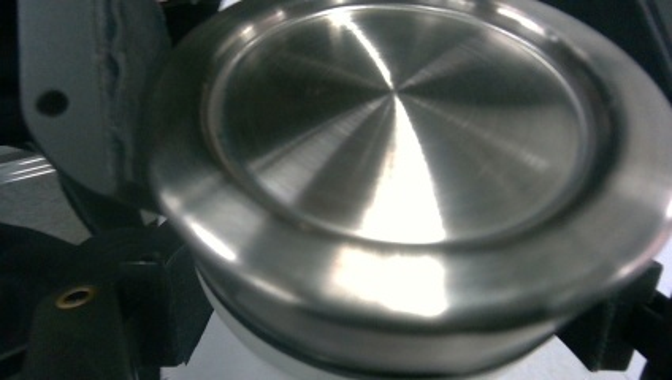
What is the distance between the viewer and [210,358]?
0.166 m

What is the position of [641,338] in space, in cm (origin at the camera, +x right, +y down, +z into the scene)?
(5.9, 2.9, 6.6)

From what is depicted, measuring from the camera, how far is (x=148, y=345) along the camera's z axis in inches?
2.75

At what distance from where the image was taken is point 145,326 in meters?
0.068

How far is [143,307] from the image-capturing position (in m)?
0.067

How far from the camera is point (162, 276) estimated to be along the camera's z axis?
6.4 centimetres

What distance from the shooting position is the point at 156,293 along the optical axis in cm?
6.6

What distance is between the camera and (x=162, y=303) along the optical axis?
0.066 m

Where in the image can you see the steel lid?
(397,151)

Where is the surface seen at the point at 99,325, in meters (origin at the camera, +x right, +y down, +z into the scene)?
(-0.038, 0.022, 0.055)

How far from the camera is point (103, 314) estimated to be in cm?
5.7

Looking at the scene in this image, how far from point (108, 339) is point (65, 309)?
13mm
